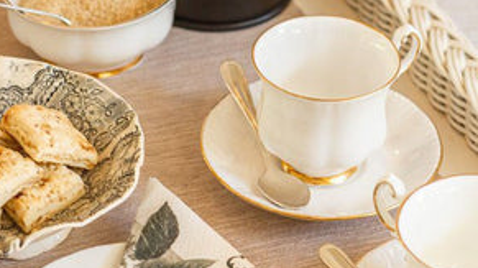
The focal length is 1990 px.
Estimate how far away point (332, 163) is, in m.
1.203
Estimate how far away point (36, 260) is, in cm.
117.7
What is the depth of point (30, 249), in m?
1.172
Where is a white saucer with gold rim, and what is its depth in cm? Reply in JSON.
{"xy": [332, 199], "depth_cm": 120.4}
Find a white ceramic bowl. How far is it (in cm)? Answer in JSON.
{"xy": [89, 38], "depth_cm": 129.6}
